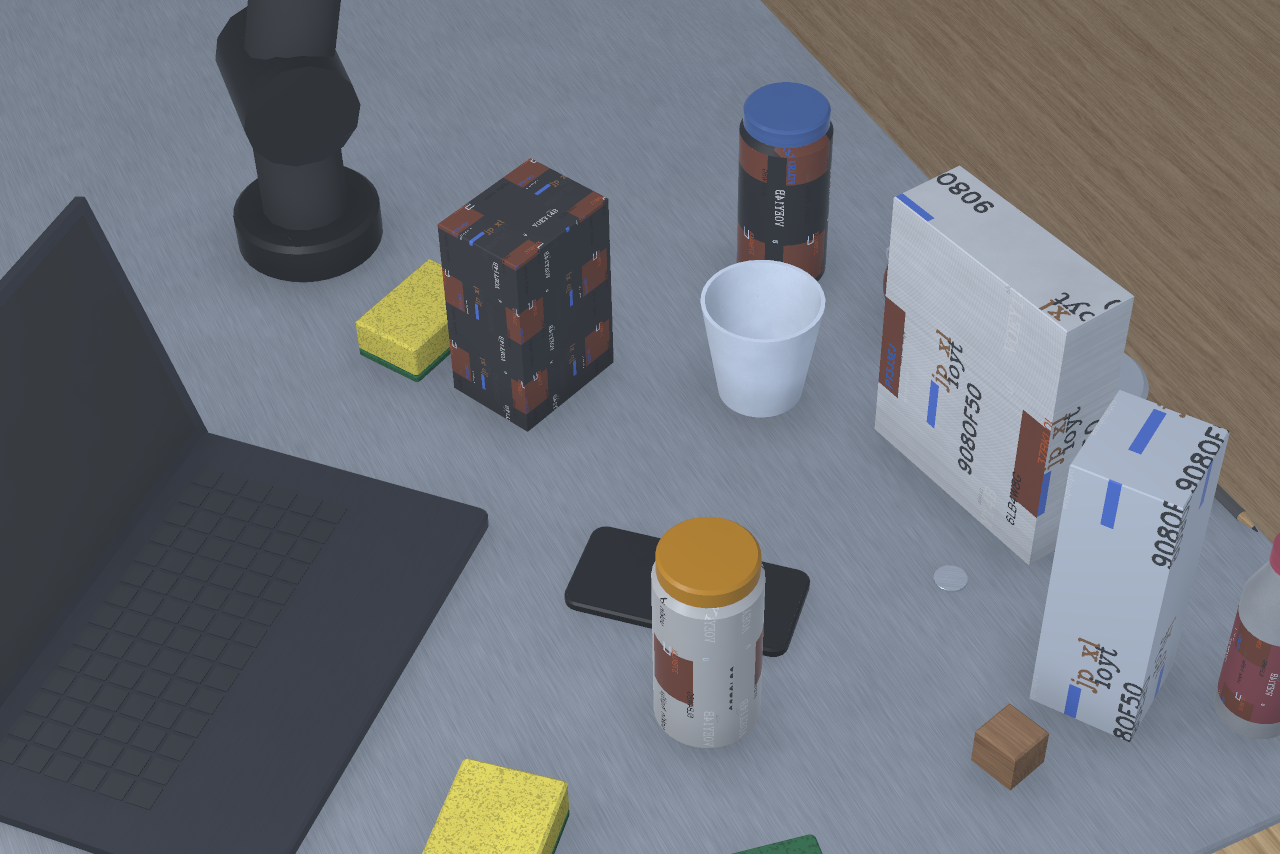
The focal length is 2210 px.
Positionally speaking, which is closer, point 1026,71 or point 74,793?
point 74,793

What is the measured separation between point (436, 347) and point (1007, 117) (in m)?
1.449

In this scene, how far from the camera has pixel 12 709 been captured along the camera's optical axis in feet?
4.486

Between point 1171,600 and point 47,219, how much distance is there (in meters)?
0.930

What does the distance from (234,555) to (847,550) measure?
40.6cm

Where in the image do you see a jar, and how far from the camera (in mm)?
(707, 631), 1268 mm

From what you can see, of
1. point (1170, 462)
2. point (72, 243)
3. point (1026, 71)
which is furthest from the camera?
point (1026, 71)

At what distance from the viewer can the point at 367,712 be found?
136.1 cm

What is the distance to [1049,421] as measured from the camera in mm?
1363

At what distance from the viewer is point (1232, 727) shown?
1.354m

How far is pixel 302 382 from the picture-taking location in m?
1.591

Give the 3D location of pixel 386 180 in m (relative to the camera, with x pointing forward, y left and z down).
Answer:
(1.757, 0.202, -0.196)

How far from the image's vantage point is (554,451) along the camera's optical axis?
5.044ft

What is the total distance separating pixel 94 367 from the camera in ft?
4.704

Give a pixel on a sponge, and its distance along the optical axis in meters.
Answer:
[408,325], 1.584 meters

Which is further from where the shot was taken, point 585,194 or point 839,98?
point 839,98

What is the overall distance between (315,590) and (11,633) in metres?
0.191

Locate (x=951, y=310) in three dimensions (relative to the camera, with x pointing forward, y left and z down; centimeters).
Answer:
(140.2, -19.8, -7.4)

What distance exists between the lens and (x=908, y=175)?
5.746 ft
